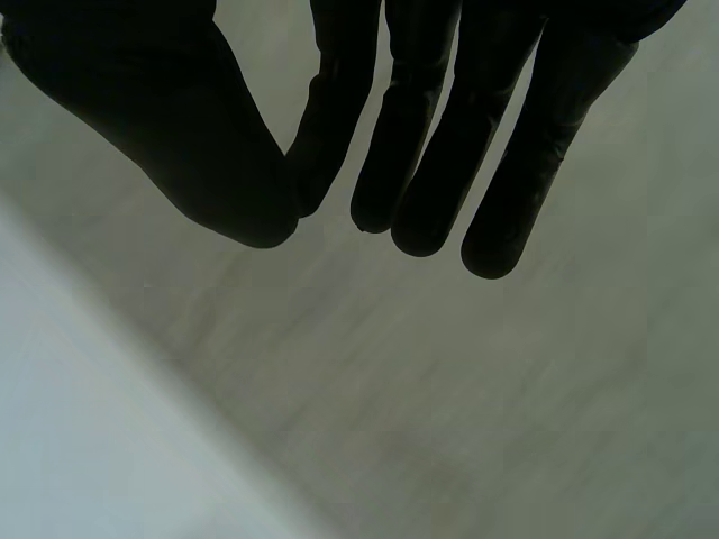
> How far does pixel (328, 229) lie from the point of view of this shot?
588 mm.
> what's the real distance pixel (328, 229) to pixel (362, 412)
237 mm.
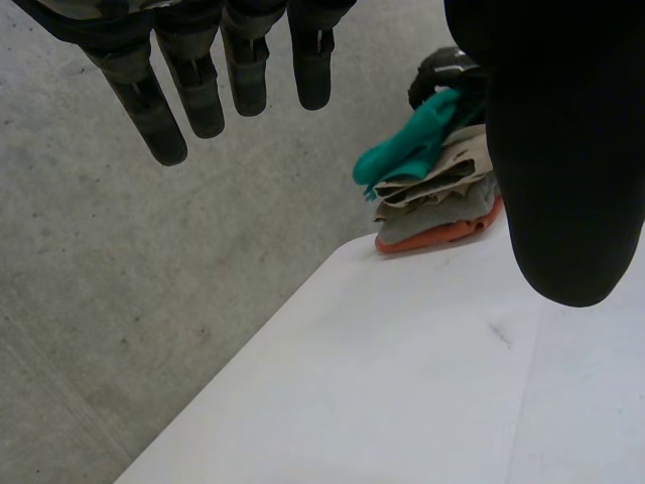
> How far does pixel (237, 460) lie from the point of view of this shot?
448 mm.
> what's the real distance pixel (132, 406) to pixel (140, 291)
180 mm.
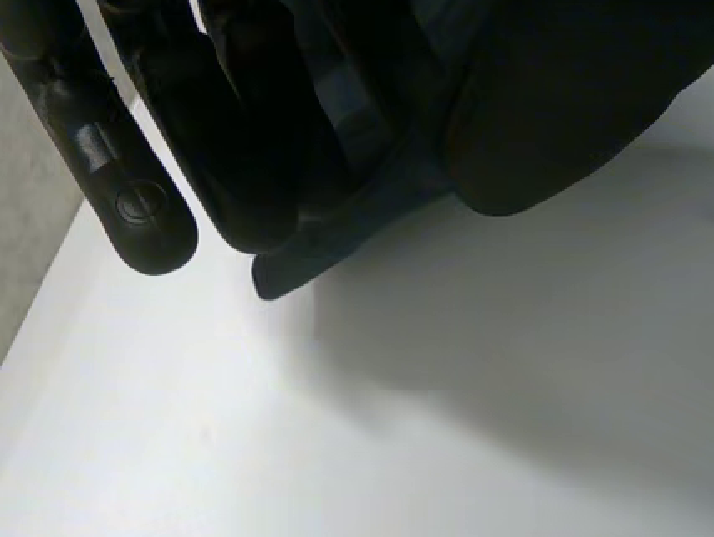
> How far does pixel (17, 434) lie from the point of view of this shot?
426 mm.
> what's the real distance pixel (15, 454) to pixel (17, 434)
17 mm.
